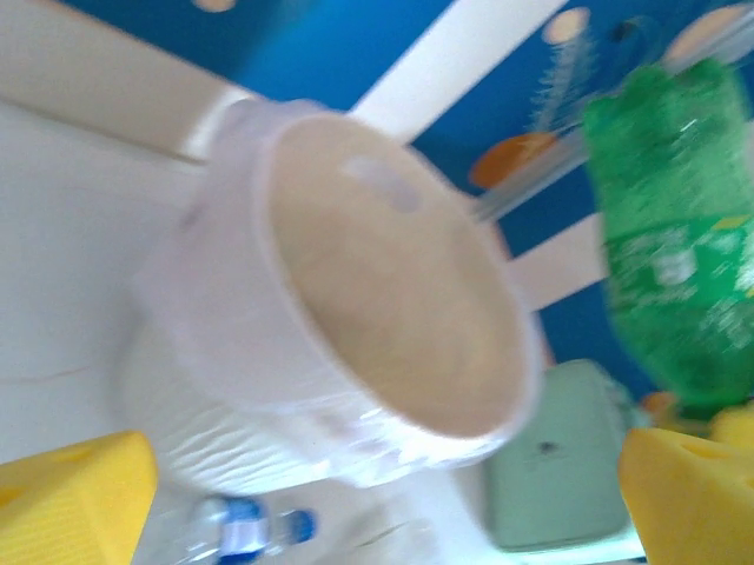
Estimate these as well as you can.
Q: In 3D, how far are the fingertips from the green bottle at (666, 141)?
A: Measured at the fingertips, my distance to the green bottle at (666, 141) is 165 millimeters.
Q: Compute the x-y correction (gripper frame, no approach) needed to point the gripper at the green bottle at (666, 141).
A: To line the gripper up with the green bottle at (666, 141) in its own frame, it should move 110 millimeters to the right and 44 millimeters up.
